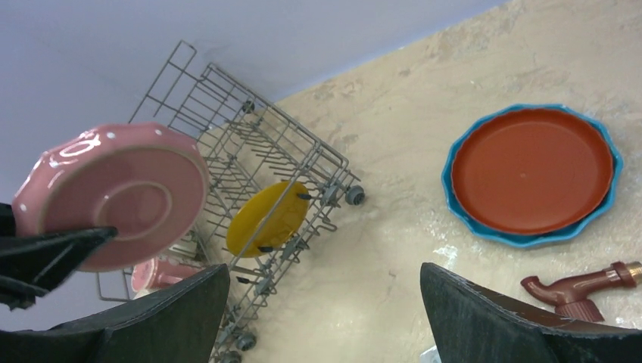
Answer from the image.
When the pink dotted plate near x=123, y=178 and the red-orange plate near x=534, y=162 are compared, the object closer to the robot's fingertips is the pink dotted plate.
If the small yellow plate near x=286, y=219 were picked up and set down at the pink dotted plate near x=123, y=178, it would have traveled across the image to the left.
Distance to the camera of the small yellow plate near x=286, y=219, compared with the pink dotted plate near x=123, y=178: farther.
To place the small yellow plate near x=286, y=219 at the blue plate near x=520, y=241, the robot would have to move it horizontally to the right in the image.
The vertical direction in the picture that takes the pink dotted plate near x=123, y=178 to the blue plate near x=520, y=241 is down.
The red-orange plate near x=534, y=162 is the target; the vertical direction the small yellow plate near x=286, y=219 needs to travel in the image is up.
